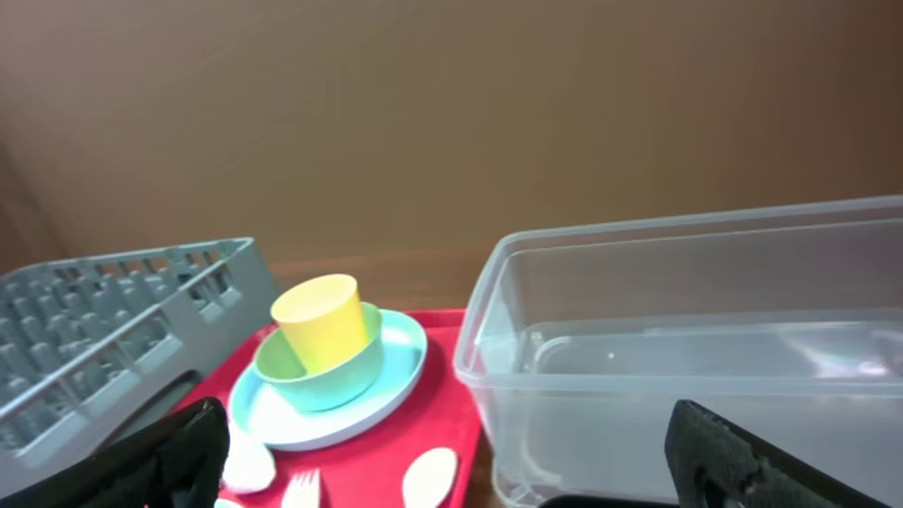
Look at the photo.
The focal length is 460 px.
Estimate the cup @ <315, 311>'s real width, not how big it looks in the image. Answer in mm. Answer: 67 millimetres
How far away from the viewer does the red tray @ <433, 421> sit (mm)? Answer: 359 millimetres
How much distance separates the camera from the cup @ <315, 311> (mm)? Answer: 379 millimetres
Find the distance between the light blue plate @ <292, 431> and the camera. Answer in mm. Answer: 376 millimetres
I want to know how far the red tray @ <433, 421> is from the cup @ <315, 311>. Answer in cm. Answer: 13.1 centimetres
